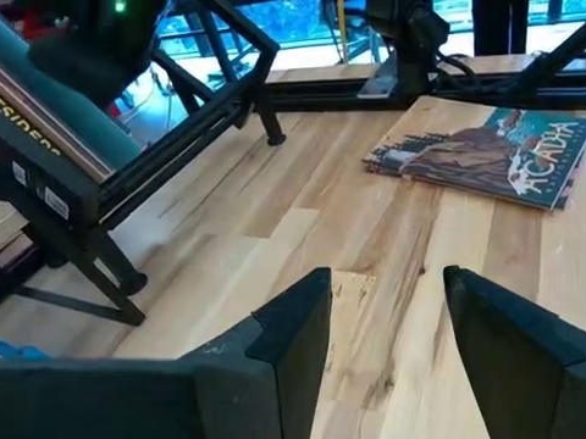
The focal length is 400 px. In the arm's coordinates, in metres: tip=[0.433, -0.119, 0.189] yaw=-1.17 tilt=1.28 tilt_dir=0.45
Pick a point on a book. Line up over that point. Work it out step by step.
Book: at (508, 157)
Spot straight below the gripper: below the picture
Error right in the picture ≈ 0.138 m
Error up in the picture ≈ 0.307 m
Picture right, in the arm's axes = (cos(yaw), sin(yaw)) = (cos(-1.17), sin(-1.17)) = (0.390, -0.921)
Picture up, in the arm's axes = (-sin(yaw), cos(yaw)) = (0.921, 0.390)
Move = error right · picture right + error up · picture up = 0.138 · (0.390, -0.921) + 0.307 · (0.921, 0.390) = (0.337, -0.007) m
Target = tip + move = (0.433, -0.119) + (0.337, -0.007) = (0.770, -0.126) m
Distance to move = √(0.337² + (-0.007)²) = 0.337 m
Lined up already (within 0.02 m)? 0.337 ≥ 0.02, so no
